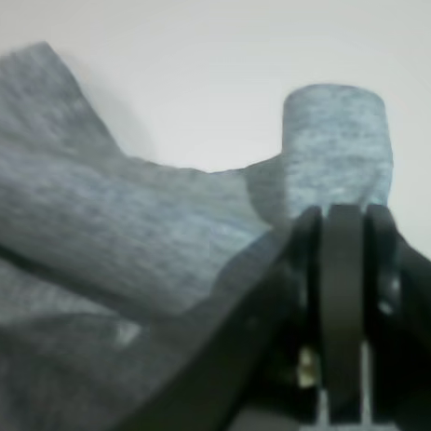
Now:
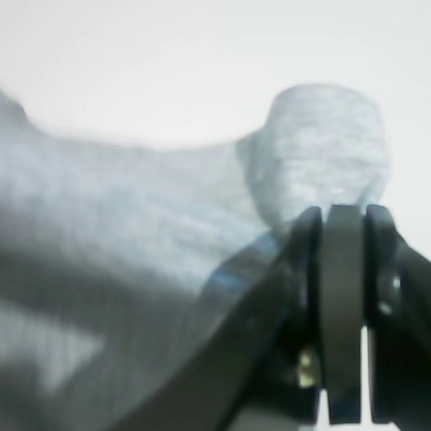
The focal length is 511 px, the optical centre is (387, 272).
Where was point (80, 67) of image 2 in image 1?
[166, 108]
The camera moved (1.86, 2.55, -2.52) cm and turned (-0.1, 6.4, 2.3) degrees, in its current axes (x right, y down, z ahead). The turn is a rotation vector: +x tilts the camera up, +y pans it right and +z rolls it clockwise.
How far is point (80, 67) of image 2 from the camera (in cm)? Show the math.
In image 1: (166, 108)
Lens distortion: small
With the camera's turn undone = (166, 108) rotated by (0.1, -6.4, -2.3) degrees = (87, 108)
Shift in y = 108 − 67 = 41 px
Pixels from centre = 108 − 272 = -164 px
Depth = (focal length × move down − pixels from centre × move ahead) ÷ shift = (511 × 2.55 − (-164) × (-2.52)) ÷ 41 = (1303.05 − 413.28) ÷ 41 = 889.77 ÷ 41 = 21.7 cm
